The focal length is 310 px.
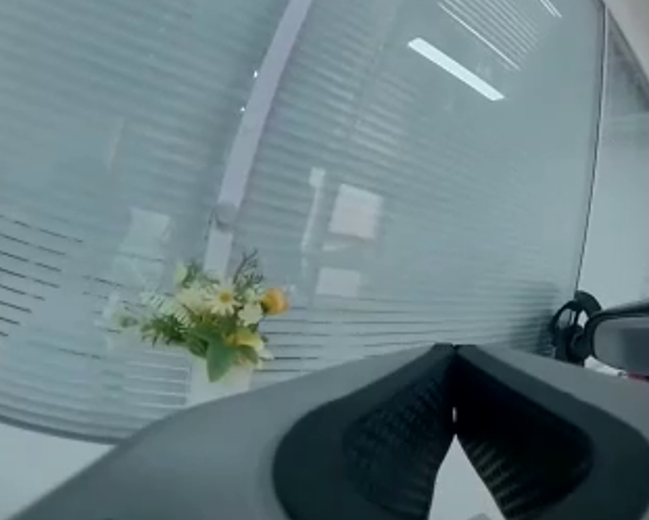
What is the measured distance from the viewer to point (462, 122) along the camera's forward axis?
57.7cm

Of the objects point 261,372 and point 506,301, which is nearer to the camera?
point 261,372

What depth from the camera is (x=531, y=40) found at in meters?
0.599

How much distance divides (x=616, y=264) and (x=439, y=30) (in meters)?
1.303

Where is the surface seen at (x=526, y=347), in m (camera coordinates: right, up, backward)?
(0.579, -0.294, -0.818)

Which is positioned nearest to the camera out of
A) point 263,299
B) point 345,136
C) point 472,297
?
point 263,299

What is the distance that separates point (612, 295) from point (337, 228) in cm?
136.4

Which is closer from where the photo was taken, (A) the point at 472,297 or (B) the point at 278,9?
(B) the point at 278,9

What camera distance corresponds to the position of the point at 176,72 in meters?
0.405

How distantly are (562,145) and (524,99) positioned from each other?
0.775ft

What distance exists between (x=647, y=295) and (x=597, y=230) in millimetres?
1146

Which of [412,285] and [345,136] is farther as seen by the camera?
[412,285]

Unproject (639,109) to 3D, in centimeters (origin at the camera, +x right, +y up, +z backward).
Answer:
(158.3, 74.6, -94.7)

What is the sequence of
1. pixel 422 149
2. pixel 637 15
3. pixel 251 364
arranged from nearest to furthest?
1. pixel 251 364
2. pixel 422 149
3. pixel 637 15

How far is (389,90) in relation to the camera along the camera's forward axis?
0.510m

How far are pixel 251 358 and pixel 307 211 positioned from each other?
0.814 ft

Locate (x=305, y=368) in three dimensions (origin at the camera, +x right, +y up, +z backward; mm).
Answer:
(-37, -187, -572)

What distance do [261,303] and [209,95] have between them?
0.293 meters

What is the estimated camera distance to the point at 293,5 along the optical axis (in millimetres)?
420

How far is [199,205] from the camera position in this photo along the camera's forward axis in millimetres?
460

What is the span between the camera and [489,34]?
551mm

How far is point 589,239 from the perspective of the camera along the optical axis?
2.840 ft

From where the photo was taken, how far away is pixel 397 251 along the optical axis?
0.589 metres
